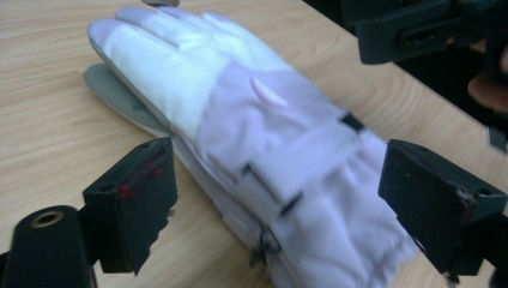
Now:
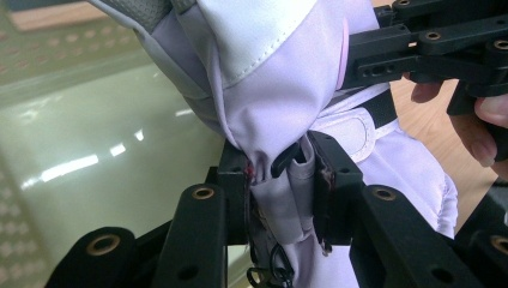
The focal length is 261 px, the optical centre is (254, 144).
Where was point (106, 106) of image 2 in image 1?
out of view
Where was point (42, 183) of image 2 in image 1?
out of view
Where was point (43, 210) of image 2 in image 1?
out of view
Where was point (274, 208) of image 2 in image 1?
moved
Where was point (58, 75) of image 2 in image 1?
out of view
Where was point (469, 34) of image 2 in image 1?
moved
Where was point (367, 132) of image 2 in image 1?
moved
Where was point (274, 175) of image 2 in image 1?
moved
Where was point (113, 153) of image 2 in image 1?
out of view
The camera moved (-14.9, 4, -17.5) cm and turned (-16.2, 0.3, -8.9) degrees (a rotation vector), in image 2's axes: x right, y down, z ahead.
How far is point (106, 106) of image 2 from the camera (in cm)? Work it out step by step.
Match in image 1: out of view, so can't triangulate
Depth ≈ 26.1 cm
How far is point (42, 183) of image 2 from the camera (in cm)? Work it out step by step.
Match in image 1: out of view, so can't triangulate
Depth ≈ 22.1 cm
